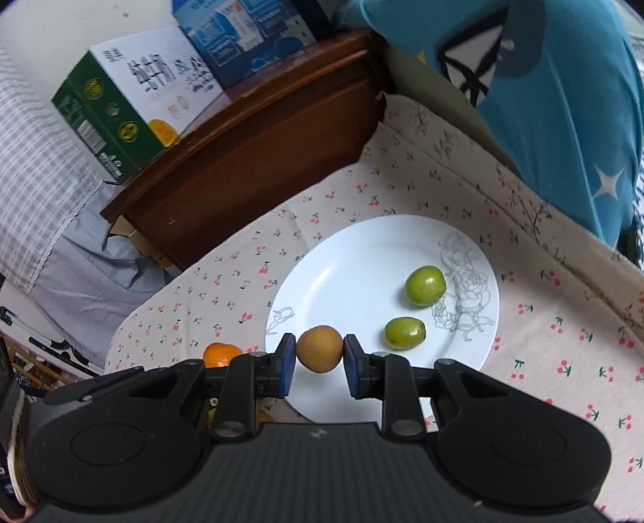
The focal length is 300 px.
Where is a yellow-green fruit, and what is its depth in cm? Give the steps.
Location: (403, 333)
Endpoints: (384, 337), (425, 328)
Size in pixels = sqrt((425 - 384)**2 + (337 - 328)**2) = 42 px
Actual size ~ 3.1 cm
Distance = focal length * actual size / size in pixels = 300 * 3.1 / 42 = 22.1 cm
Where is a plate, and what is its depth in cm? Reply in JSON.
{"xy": [347, 285], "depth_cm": 28.3}
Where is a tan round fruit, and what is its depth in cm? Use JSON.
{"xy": [318, 349], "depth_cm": 14.2}
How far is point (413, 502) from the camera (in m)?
0.036
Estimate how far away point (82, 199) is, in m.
0.544
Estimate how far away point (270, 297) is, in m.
0.329
